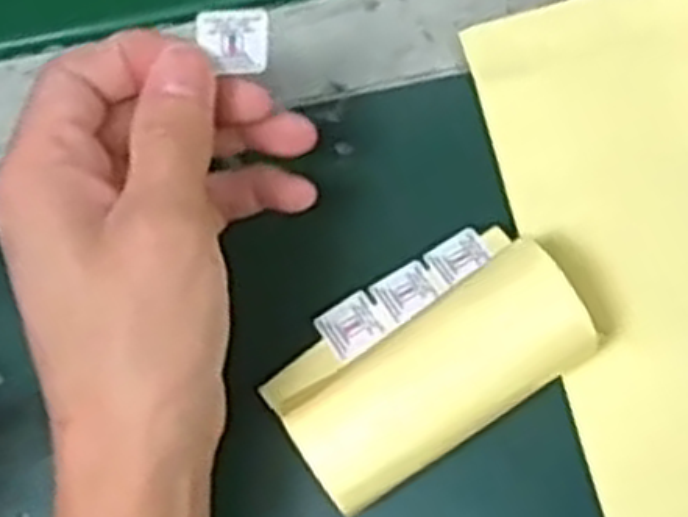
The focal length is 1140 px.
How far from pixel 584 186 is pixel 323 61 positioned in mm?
102

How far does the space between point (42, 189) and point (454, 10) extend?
17.1 cm

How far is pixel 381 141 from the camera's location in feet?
1.32

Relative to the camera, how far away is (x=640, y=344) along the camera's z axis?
1.224 ft

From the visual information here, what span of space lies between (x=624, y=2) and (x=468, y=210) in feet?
0.30

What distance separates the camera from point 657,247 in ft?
1.24

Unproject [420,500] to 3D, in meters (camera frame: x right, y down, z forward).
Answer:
(0.025, 0.079, 0.370)

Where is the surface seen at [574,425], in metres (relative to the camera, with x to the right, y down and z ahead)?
(0.077, 0.055, 0.371)

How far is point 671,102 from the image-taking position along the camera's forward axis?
38.8 centimetres

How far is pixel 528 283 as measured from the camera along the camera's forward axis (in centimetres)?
35.2

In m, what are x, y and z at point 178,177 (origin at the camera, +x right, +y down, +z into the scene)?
(-0.043, -0.021, 0.311)

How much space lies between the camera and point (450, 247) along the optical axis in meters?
0.38

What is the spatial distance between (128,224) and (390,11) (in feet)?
0.50

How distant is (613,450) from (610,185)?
90 mm

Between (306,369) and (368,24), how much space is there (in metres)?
0.13

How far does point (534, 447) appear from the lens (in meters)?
0.37

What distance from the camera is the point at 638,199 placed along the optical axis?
0.38 meters

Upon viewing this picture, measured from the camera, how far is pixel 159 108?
32.2 cm
